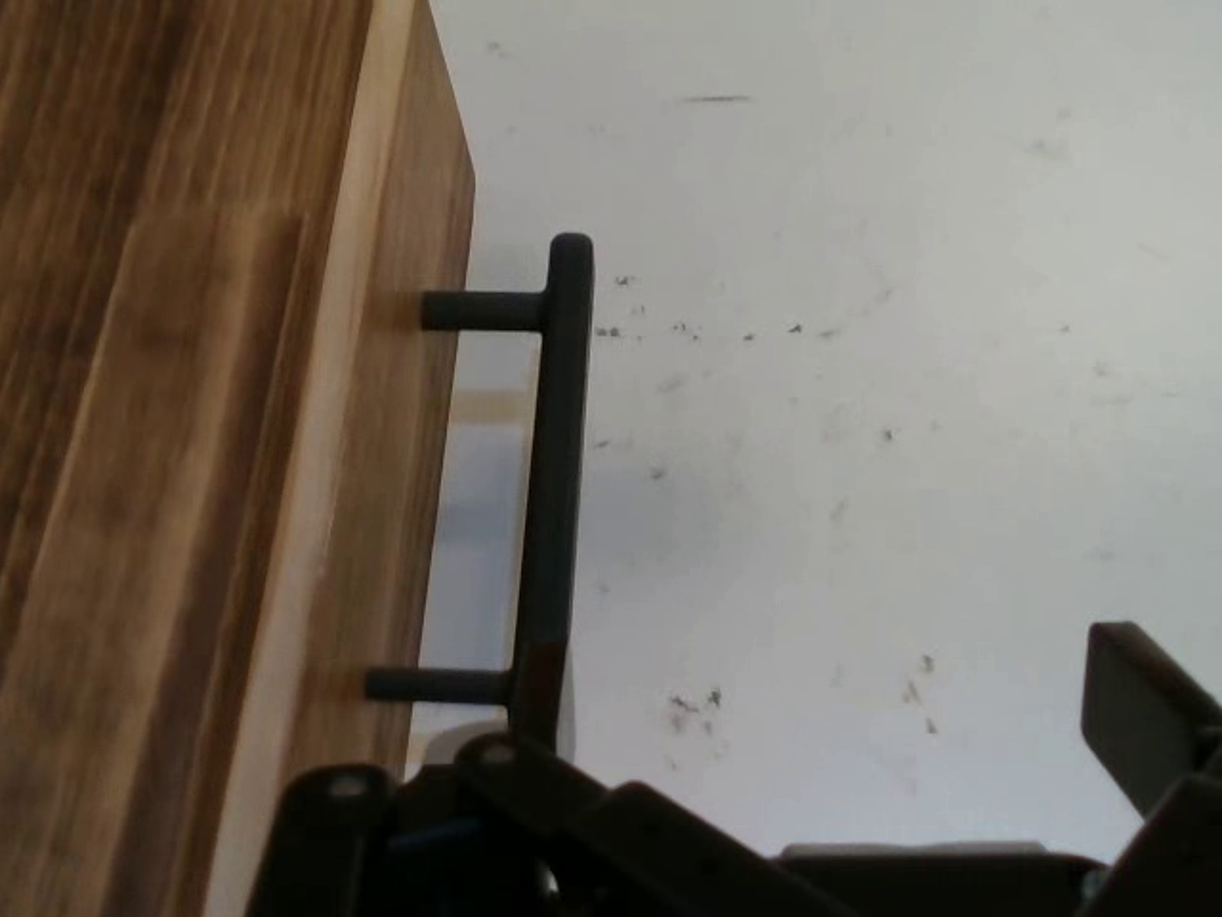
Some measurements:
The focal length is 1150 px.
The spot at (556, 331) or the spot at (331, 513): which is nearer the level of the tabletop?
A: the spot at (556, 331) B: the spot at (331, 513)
A
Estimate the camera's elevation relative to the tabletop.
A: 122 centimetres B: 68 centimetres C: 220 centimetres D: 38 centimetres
D
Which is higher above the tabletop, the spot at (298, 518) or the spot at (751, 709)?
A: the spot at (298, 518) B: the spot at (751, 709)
A
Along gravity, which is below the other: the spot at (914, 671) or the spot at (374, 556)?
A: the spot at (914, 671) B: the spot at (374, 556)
A
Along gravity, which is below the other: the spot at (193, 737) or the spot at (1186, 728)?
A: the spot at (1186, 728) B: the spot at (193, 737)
B
